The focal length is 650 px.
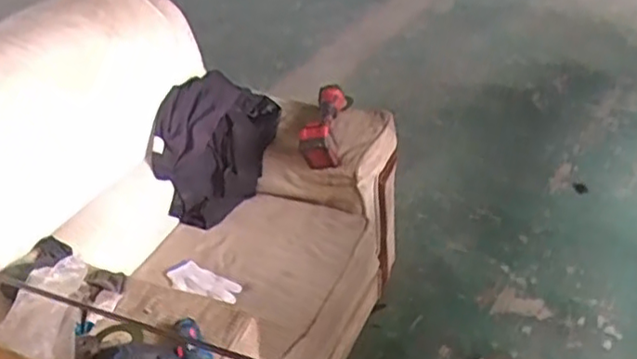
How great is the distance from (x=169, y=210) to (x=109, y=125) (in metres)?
0.27

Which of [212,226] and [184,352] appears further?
[212,226]

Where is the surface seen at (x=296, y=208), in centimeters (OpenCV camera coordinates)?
(-5.9, 7.9, 175.2)

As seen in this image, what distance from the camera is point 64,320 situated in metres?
1.22

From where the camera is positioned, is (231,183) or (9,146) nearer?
(9,146)

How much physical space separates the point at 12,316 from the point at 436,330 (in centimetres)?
116.2

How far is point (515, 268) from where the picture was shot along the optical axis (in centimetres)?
205.2

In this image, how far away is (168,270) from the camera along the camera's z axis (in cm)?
163.7

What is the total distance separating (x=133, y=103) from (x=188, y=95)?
0.18 m

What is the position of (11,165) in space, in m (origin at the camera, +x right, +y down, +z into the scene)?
(-0.695, -0.033, 1.467)

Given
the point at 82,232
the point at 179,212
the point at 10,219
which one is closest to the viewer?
the point at 10,219

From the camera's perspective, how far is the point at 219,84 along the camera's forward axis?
6.304 feet

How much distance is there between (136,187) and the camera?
1.70 meters

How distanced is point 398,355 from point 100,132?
1.00 metres

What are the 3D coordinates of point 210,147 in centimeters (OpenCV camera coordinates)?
(-30.2, -8.9, 180.8)

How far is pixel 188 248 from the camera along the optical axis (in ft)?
5.59

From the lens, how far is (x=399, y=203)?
2264 millimetres

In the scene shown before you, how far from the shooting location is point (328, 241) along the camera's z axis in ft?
5.41

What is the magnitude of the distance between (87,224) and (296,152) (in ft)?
1.86

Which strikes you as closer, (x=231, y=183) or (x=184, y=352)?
(x=184, y=352)

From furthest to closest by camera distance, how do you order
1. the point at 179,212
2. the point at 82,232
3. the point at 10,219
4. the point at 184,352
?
the point at 179,212 → the point at 82,232 → the point at 10,219 → the point at 184,352

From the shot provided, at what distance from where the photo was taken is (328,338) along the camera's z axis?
1607mm

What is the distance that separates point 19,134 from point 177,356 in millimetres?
691
